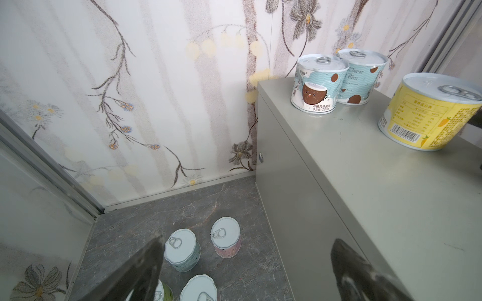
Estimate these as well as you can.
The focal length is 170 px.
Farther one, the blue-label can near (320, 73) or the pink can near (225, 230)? the pink can
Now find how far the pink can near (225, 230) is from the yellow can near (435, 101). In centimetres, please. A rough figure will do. 43 cm
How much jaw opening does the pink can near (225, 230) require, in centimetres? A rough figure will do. 7 cm
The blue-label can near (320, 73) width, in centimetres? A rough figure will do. 7 cm
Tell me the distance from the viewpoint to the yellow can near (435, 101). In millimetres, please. 175 mm
